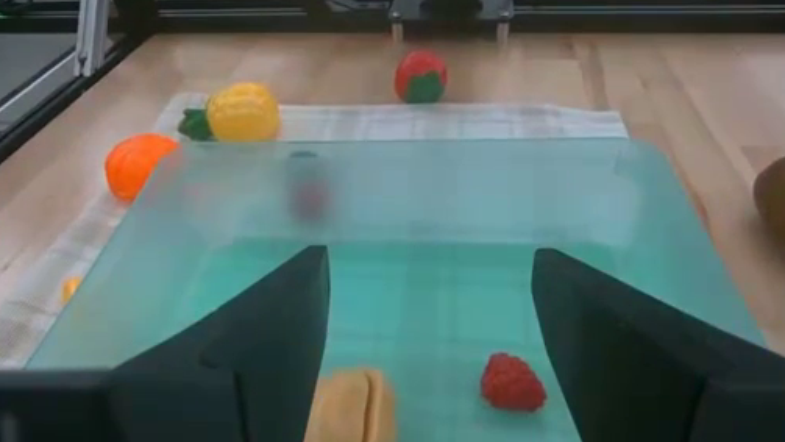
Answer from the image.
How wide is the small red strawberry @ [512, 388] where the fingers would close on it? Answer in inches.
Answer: 1.1 inches
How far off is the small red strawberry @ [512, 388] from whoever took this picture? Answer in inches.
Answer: 8.3 inches
